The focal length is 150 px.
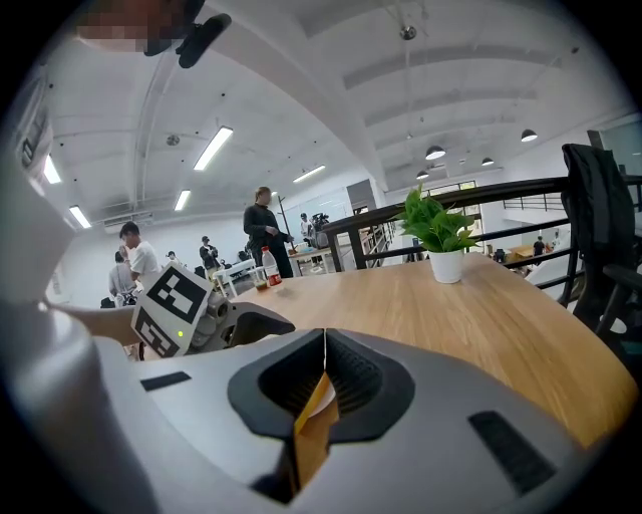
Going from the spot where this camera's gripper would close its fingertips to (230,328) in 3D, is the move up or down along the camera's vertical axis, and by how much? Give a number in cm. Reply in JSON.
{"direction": "down", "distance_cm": 4.1}

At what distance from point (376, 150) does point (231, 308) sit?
6.587 metres

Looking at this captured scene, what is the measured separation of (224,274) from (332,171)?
5122mm

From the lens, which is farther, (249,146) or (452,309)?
(249,146)

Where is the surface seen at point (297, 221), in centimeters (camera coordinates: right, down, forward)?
(-112.1, -144.0, 631.5)

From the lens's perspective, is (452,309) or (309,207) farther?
(309,207)

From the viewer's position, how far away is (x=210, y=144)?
1755 mm

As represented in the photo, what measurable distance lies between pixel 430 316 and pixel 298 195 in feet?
21.393

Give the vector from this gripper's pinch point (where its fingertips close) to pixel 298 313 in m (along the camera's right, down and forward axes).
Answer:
(-0.074, 0.135, 0.359)

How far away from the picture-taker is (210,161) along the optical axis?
10.543 ft

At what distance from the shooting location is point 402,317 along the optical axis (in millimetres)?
302

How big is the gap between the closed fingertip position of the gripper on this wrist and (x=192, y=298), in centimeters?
13.1

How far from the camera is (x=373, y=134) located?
389.2 cm

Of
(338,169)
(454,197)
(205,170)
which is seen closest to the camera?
(454,197)

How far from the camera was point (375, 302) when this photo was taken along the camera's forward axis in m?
0.403

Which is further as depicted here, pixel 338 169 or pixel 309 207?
pixel 309 207

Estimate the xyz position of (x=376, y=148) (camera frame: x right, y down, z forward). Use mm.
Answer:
(1950, -3955, 4764)

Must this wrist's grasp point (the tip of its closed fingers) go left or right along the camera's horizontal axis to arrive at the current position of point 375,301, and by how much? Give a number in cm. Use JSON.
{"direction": "right", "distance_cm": 15.4}

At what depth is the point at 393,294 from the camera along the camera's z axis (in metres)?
0.412

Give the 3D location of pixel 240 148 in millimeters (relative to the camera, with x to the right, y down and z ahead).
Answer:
(-2228, -2859, 3258)

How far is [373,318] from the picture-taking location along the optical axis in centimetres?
33.5

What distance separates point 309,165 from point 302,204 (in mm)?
1625

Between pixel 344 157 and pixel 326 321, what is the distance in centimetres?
630.1

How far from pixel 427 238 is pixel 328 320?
34.8 cm

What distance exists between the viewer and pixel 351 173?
17.209 feet

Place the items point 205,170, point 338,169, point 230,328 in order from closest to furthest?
point 230,328 < point 205,170 < point 338,169

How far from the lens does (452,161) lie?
15.471 ft
